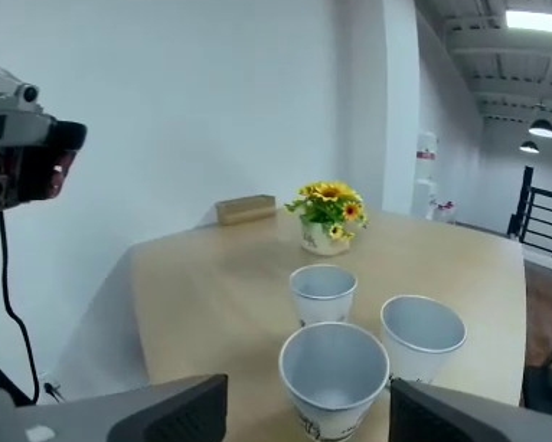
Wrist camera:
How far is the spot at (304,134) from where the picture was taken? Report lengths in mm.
1152 mm.
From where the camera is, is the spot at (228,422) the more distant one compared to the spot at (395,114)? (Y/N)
N.
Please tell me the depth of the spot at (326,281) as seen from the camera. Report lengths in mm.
249 mm.
